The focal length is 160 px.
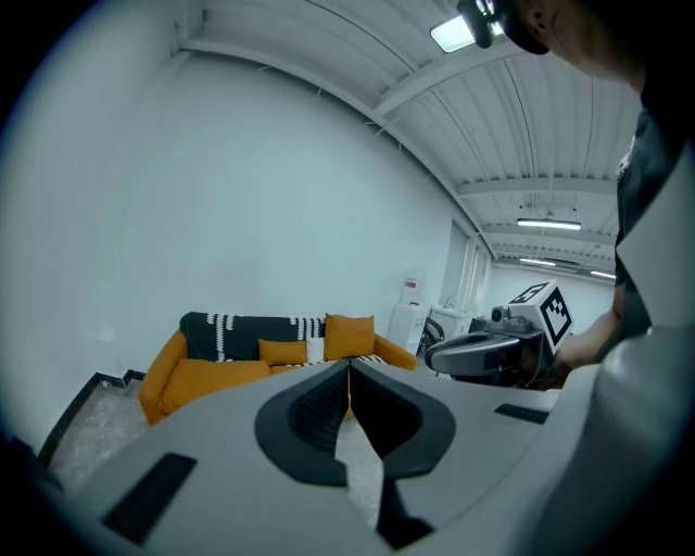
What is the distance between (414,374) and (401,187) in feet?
7.026

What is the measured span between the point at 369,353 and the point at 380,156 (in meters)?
2.052

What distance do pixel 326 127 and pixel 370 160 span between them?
21.88 inches

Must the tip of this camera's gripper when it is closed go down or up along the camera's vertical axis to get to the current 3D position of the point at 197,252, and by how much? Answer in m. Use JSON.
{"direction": "up", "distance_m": 0.228}

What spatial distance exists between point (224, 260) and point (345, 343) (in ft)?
3.622

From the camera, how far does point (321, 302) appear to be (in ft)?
4.630

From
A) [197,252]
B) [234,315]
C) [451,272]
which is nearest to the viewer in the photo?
[197,252]

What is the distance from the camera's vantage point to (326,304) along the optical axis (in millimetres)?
1436

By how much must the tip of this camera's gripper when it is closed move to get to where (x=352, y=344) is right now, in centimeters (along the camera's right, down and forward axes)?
(4.6, 50.0, 121.1)

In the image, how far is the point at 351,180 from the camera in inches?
55.38

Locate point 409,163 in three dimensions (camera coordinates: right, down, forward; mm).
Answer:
(840, -1522, 1816)

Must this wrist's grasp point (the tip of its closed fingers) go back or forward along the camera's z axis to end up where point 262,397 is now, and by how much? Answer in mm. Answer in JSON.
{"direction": "back", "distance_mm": 55}

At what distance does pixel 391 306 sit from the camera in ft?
6.315

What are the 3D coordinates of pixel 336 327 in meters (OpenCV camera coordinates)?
(-0.078, 0.387, 1.278)

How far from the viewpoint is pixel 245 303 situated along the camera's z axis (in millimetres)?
1074

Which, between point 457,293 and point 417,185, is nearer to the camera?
point 417,185

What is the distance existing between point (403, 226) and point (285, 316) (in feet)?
5.321

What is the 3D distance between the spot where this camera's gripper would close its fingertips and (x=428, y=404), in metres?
0.064

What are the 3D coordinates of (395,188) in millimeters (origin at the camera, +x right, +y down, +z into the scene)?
(578, -1053, 1720)

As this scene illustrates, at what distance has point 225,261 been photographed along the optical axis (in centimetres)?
96.7

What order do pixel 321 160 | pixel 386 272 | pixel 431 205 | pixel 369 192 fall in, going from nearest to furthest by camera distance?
pixel 321 160 → pixel 369 192 → pixel 386 272 → pixel 431 205

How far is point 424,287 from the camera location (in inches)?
69.31

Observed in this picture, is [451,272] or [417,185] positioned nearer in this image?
[417,185]

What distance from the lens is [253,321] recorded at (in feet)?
3.503

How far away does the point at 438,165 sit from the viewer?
6.231ft

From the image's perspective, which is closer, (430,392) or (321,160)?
(430,392)

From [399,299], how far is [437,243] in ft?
3.828
